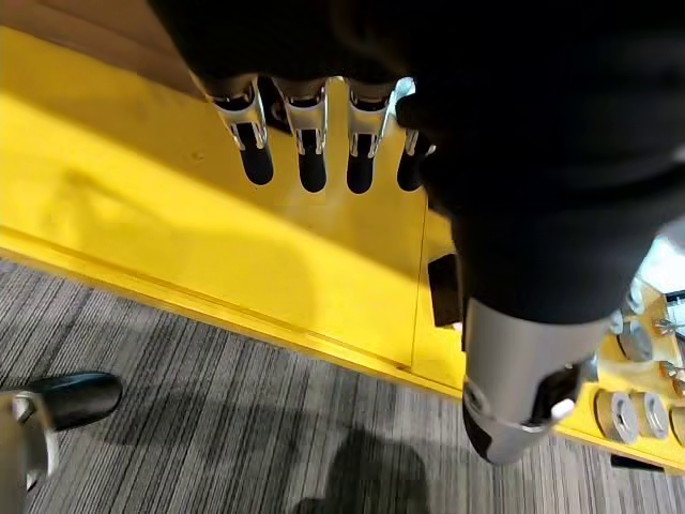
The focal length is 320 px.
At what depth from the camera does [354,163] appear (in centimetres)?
16.0

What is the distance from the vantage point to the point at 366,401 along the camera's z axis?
62.4 centimetres

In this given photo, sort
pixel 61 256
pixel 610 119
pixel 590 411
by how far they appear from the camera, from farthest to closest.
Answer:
pixel 590 411 → pixel 61 256 → pixel 610 119

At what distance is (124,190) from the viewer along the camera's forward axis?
0.282m

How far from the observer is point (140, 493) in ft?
1.444

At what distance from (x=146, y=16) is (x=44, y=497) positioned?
0.542 metres

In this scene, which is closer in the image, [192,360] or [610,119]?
[610,119]

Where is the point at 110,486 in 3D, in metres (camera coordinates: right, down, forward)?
(-0.320, 0.293, 0.427)

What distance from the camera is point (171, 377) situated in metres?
0.499

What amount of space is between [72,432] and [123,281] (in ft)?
1.056

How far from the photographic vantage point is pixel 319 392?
589 millimetres

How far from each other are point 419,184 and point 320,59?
0.086m

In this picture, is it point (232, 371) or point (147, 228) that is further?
point (232, 371)

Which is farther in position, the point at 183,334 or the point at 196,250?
the point at 183,334

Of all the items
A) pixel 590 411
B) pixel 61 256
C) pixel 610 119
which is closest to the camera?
pixel 610 119

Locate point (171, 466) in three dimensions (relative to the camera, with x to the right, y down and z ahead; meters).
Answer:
(-0.259, 0.288, 0.466)

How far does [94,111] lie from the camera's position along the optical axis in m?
0.286

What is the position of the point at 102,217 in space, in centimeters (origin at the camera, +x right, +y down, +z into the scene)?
(-20.7, -4.0, 27.0)

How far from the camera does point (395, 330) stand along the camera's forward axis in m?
0.361

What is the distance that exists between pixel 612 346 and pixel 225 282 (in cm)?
68.2

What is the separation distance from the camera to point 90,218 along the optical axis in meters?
0.266

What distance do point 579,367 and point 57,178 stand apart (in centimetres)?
35.9
